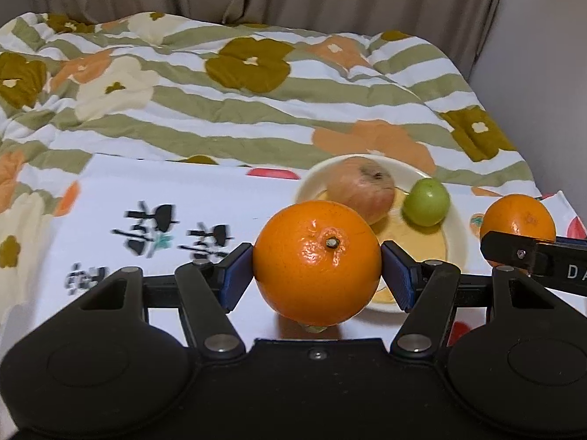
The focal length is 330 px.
[request] Let's figure out how wide the orange at (316,257) is. Answer in a sentence.
[reply] The real-world width of the orange at (316,257) is close to 5 cm.
